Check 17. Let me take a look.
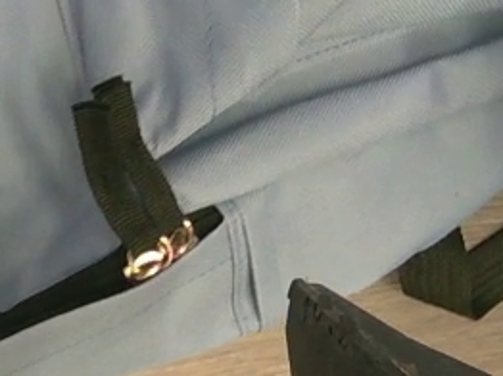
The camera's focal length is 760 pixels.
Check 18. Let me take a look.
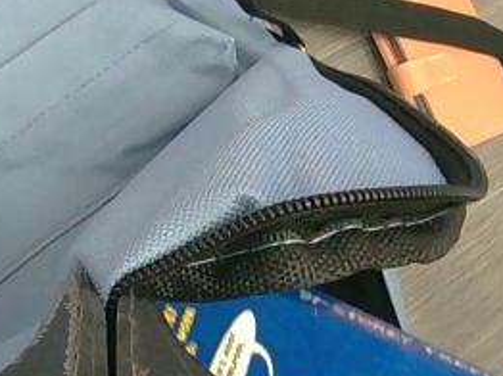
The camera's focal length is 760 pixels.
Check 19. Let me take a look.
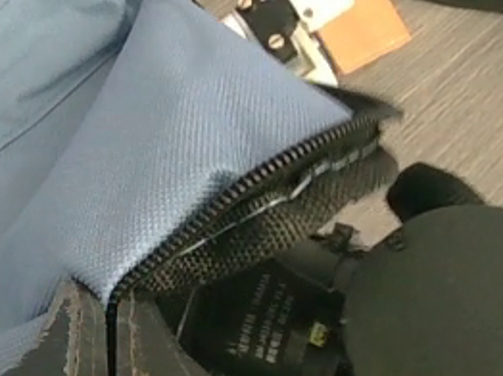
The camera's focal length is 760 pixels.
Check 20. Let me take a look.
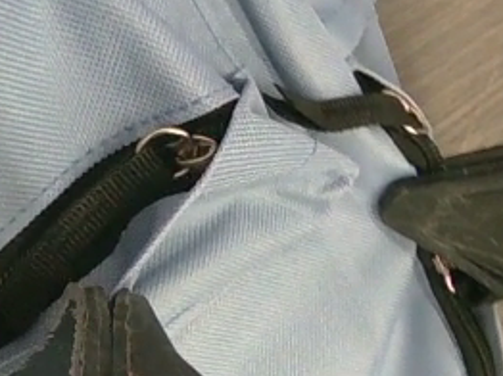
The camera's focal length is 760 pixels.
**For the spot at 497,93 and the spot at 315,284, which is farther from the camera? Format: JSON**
{"estimate": "spot at 497,93"}

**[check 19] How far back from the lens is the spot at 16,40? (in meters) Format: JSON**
{"estimate_m": 0.319}

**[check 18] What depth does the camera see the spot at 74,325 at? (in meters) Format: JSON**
{"estimate_m": 0.113}

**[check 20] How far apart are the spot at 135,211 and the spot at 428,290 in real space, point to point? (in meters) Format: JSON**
{"estimate_m": 0.101}

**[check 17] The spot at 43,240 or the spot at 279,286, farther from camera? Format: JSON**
{"estimate": "spot at 279,286"}

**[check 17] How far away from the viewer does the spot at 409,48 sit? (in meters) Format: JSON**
{"estimate_m": 0.242}

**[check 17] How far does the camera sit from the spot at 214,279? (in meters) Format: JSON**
{"estimate_m": 0.222}

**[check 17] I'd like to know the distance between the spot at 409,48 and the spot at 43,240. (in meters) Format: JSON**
{"estimate_m": 0.125}

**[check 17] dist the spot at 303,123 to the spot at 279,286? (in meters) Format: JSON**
{"estimate_m": 0.050}

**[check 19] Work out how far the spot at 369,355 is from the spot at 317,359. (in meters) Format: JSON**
{"estimate_m": 0.064}

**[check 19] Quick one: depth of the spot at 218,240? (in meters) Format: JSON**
{"estimate_m": 0.150}

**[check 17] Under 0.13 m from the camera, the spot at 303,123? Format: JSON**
{"estimate": false}

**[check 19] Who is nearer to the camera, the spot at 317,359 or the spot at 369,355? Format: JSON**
{"estimate": "spot at 369,355"}

